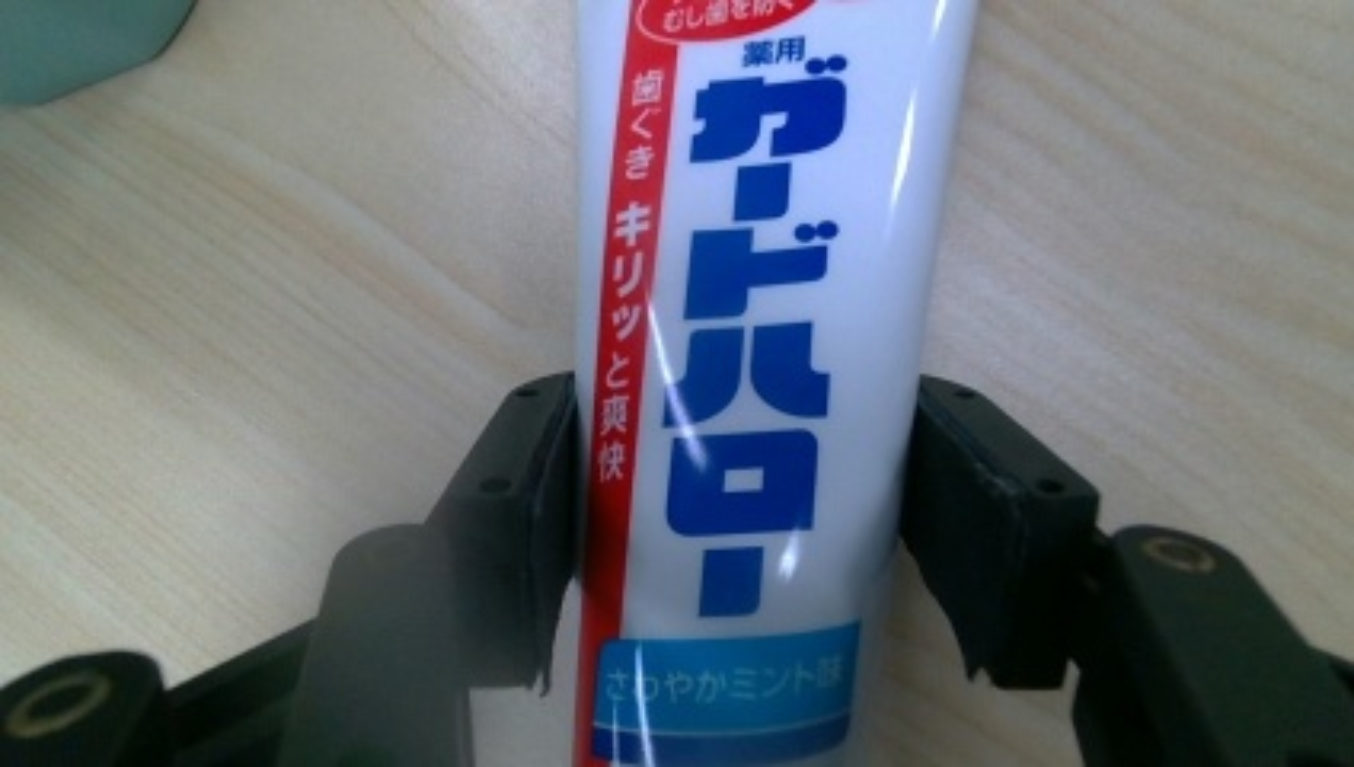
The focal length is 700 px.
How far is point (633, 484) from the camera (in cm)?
7.3
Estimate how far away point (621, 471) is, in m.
0.074
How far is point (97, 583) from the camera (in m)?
0.128
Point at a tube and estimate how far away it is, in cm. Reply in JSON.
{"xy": [768, 321], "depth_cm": 7.4}
